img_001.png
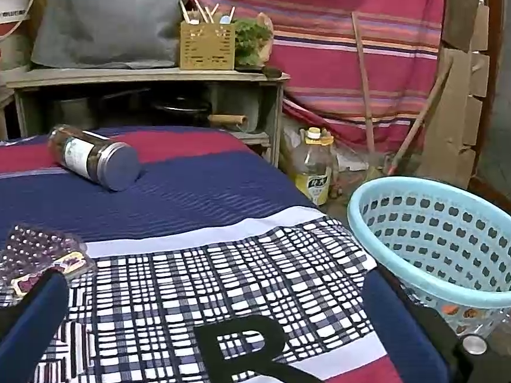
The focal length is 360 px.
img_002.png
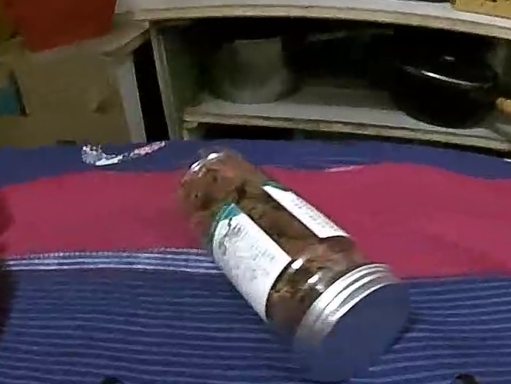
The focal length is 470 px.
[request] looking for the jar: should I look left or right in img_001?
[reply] Left
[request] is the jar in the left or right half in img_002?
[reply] Right
